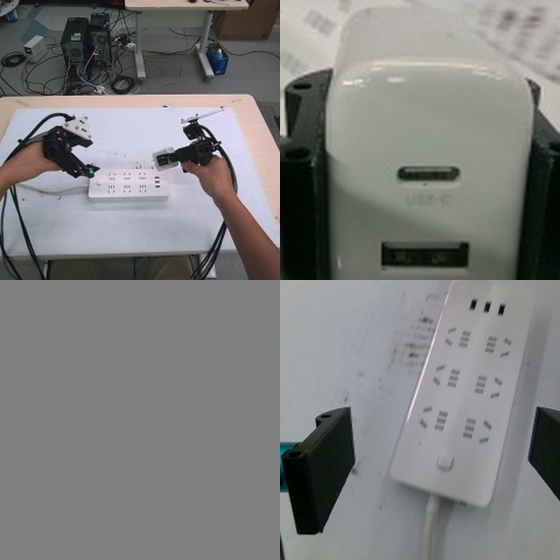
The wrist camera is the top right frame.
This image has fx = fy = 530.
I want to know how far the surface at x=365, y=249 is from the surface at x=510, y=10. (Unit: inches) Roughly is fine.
7 in.

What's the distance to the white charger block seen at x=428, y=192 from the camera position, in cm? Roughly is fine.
8 cm.

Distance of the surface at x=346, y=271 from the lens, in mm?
87 mm.

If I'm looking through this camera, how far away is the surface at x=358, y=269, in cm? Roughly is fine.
9 cm.

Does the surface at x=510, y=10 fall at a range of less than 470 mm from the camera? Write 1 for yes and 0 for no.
1

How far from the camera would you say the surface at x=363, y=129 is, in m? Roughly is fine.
0.08 m.

